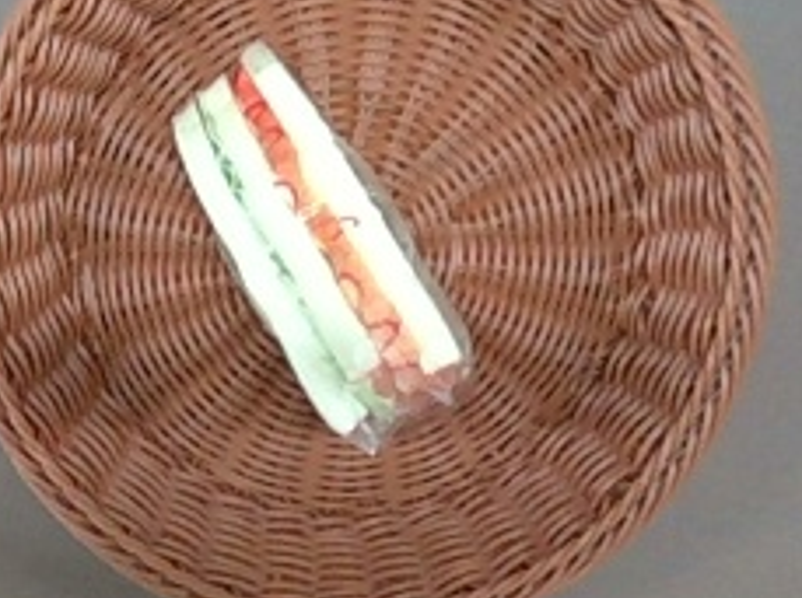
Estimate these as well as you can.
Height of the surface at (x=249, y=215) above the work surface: 72 mm
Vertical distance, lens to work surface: 540 mm
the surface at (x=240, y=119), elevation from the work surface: 45 mm
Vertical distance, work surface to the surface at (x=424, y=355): 124 mm
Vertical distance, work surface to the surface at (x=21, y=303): 37 mm
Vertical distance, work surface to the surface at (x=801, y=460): 0 mm
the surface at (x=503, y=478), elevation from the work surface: 15 mm
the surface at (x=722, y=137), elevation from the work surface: 56 mm
